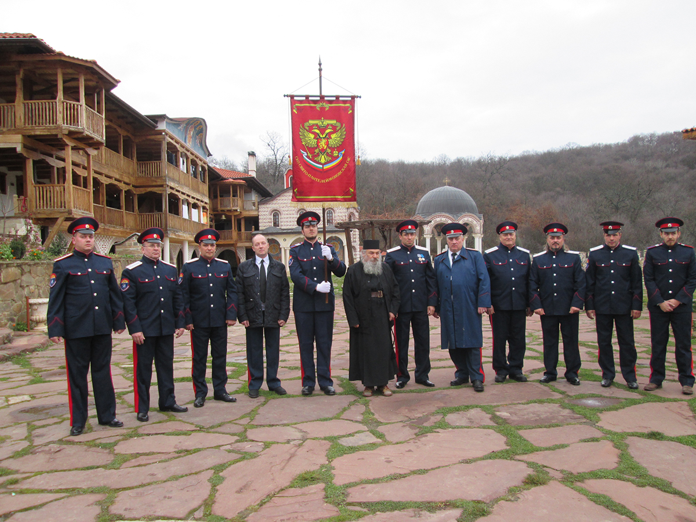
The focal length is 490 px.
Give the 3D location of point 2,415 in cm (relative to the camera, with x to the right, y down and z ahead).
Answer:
(-332, 149, 471)

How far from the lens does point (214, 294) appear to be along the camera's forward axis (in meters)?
5.15

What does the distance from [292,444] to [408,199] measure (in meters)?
50.6

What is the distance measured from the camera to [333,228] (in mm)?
38125

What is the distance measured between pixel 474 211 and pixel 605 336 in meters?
30.8

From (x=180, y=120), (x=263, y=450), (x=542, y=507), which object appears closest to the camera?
(x=542, y=507)

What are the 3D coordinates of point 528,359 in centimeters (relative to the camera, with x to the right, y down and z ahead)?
(249, 136, 677)

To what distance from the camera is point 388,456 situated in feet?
11.2

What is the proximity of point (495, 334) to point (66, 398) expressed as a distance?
4.81m

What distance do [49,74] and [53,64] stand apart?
733mm

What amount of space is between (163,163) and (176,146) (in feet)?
7.56

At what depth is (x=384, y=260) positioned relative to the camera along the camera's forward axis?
5.71 meters

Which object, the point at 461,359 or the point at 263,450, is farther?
the point at 461,359

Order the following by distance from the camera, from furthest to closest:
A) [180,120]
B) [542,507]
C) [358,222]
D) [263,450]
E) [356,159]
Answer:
[180,120] > [358,222] > [356,159] > [263,450] > [542,507]

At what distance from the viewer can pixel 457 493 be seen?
2.84 m

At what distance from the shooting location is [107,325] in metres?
4.38

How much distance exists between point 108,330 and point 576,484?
385 cm

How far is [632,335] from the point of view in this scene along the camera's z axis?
5.29 meters

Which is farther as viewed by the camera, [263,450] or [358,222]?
[358,222]

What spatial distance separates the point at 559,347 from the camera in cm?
759

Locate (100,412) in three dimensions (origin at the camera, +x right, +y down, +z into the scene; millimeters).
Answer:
(-2209, 1351, 4359)

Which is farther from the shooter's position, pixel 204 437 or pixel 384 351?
pixel 384 351

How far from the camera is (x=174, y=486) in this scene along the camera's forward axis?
3039 millimetres
